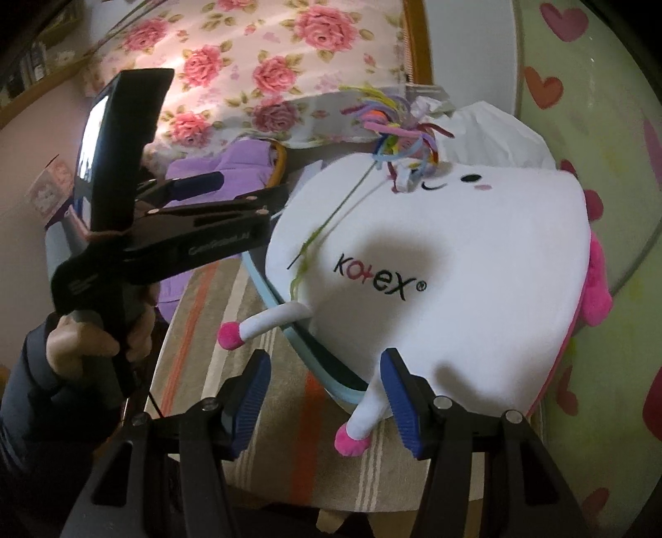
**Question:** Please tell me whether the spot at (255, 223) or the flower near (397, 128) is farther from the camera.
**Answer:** The more distant is the flower near (397, 128).

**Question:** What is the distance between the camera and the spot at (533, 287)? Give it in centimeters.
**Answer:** Roughly 13.1 centimeters from the viewpoint.

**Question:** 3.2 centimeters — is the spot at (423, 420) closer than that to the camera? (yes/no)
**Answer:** no

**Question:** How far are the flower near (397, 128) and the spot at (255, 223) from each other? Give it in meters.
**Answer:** I get 0.188 meters.

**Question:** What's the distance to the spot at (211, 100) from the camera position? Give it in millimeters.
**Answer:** I'd say 751 millimeters.

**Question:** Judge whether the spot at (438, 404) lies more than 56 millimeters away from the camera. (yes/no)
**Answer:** yes

